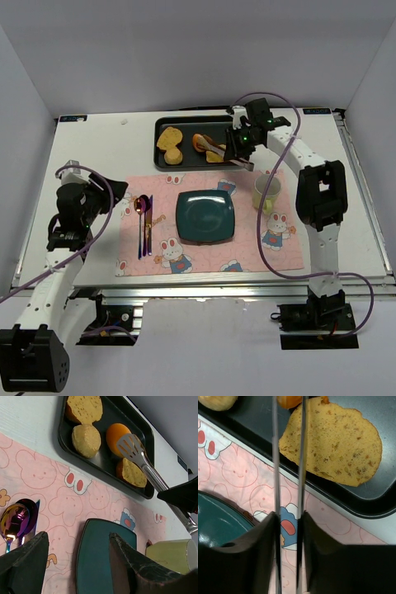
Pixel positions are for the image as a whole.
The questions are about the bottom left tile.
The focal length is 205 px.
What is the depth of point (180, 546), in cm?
47.9
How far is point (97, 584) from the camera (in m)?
0.381
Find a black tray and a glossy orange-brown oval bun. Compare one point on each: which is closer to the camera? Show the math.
Black tray: at (62, 436), depth ≈ 38.7 cm
Glossy orange-brown oval bun: at (116, 435), depth ≈ 46.2 cm
Compare the depths: 38.7 < 46.2
Closer: black tray
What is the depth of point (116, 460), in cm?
50.1
